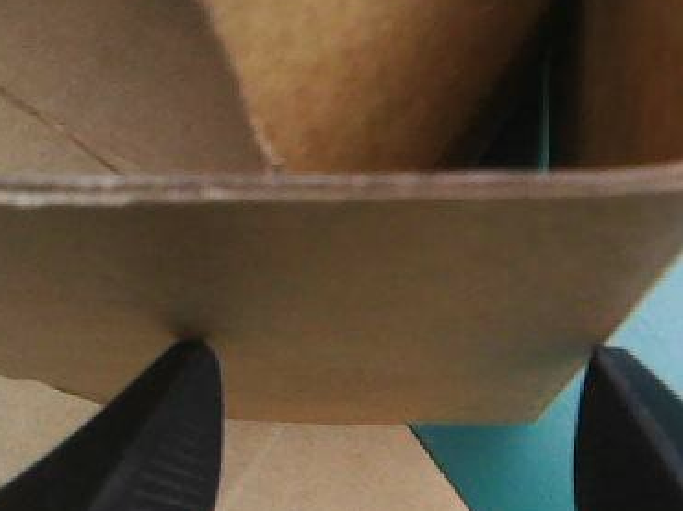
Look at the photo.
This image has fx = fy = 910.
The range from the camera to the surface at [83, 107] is 27 centimetres.
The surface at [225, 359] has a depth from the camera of 15 centimetres.
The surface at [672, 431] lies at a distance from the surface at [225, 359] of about 8 centimetres.
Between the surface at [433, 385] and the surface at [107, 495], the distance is 9 centimetres.
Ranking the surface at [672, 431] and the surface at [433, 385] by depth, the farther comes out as the surface at [433, 385].
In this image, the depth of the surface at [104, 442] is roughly 9 centimetres.
